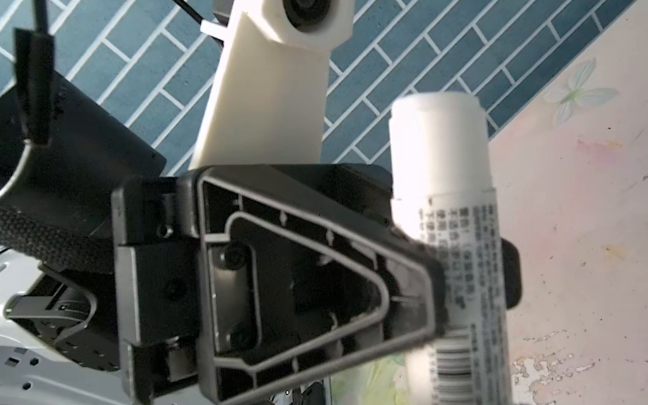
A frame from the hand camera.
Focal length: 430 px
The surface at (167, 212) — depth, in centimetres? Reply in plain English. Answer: That's 15 cm.
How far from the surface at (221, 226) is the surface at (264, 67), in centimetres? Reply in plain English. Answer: Straight line: 6 cm.
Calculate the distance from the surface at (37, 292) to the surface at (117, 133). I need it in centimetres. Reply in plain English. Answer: It comes to 12 cm.
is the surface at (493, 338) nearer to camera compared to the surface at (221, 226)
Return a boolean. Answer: True
